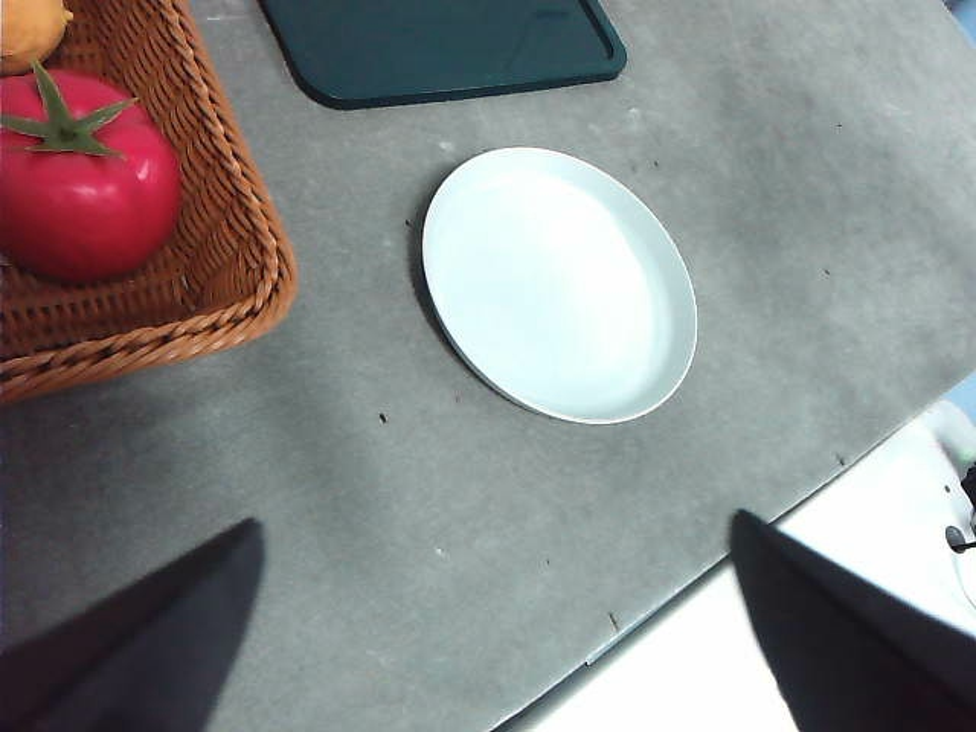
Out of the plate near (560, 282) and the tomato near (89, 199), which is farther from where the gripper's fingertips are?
the plate
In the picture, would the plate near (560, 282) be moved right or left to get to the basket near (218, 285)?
left
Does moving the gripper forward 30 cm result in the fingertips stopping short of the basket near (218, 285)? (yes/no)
no
